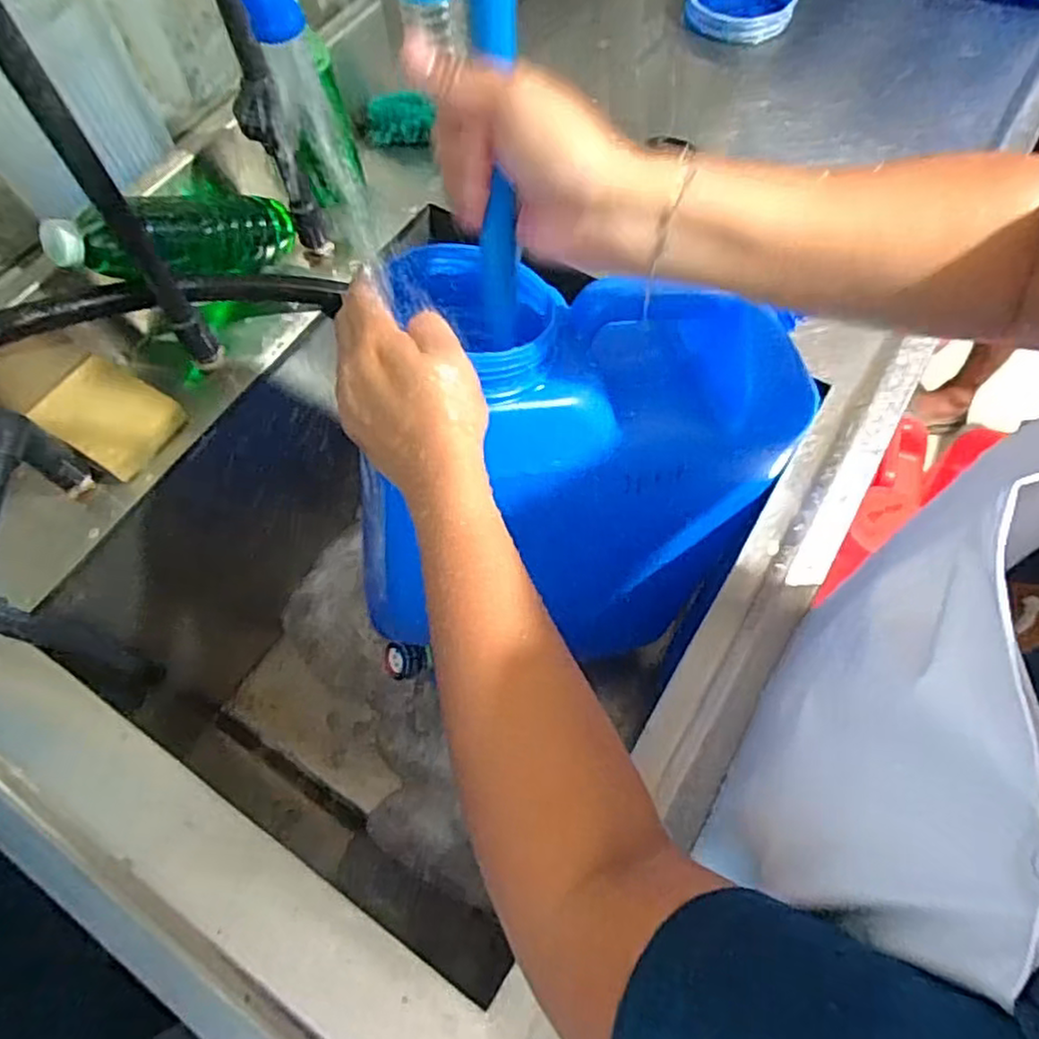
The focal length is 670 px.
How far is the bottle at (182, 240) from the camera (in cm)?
55.2
